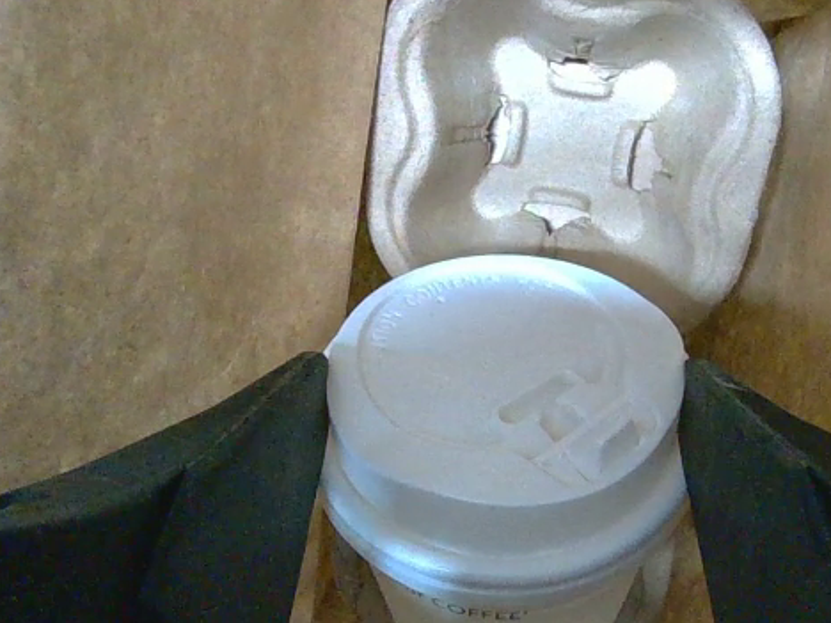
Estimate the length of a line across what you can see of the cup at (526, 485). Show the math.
True size ≈ 7.0 cm
Edge pixels: (322, 485), (684, 485)
Size in the image = 684 − 322 = 362 px
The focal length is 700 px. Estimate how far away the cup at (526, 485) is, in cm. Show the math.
Distance = focal length × true size ÷ size in the image = 700 × 7.0 ÷ 362 = 13.5 cm
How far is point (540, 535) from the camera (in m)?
0.12
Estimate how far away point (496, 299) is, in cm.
15.6
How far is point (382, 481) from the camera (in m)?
0.12
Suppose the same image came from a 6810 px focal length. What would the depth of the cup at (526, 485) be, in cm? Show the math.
Distance = focal length × true size ÷ size in the image = 6810 × 7.0 ÷ 362 = 131.7 cm
